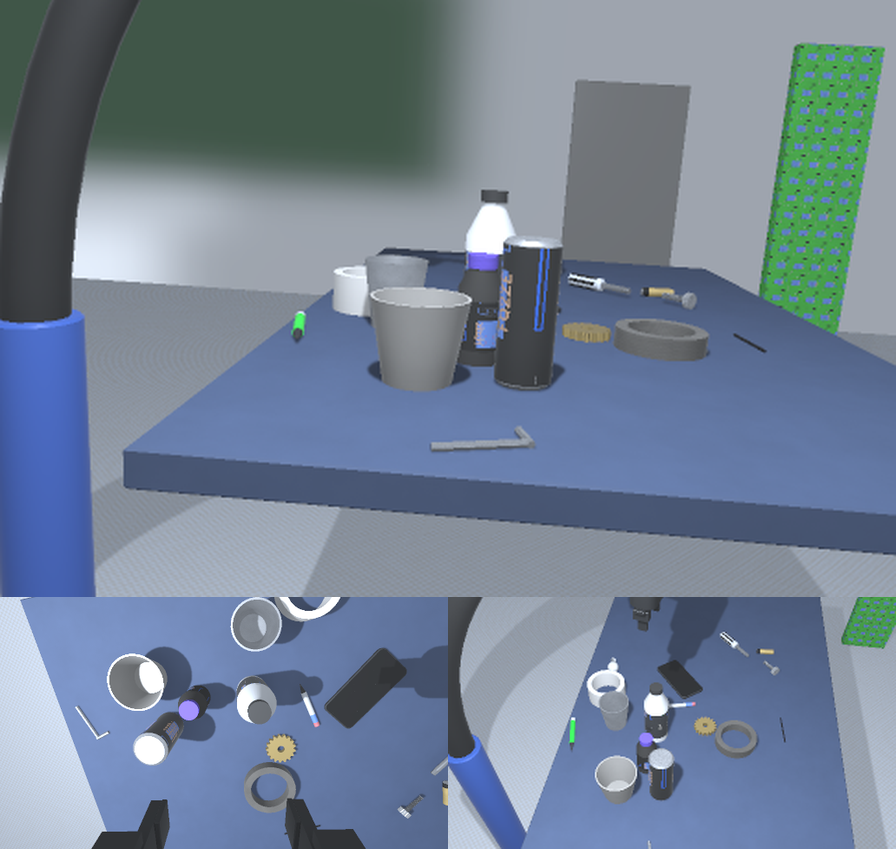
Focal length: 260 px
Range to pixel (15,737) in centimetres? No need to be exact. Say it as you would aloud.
one hundred fifty-one centimetres

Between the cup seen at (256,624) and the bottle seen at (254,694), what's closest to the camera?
the bottle

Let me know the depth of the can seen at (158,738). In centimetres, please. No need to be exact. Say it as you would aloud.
thirty-nine centimetres

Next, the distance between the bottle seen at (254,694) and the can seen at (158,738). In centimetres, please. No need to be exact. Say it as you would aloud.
fifteen centimetres

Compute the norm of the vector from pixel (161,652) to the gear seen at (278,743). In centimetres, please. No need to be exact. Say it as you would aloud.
twenty-eight centimetres

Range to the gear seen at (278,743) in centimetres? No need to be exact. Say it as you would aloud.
fifty-one centimetres

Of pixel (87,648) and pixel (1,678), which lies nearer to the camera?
pixel (87,648)

